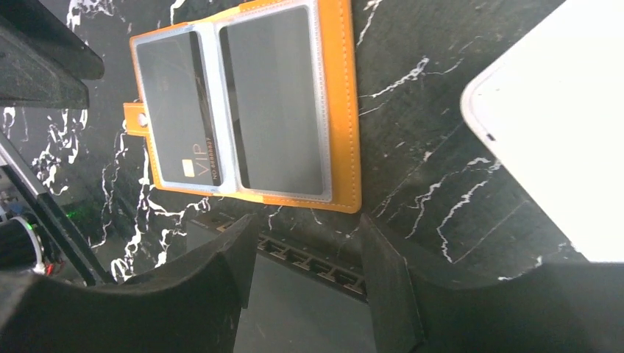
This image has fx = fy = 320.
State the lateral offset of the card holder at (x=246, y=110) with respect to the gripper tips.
Left 3.2 cm.
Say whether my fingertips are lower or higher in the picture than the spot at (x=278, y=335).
Higher.
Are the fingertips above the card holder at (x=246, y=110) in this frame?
No.
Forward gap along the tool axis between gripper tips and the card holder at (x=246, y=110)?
5.4 cm.
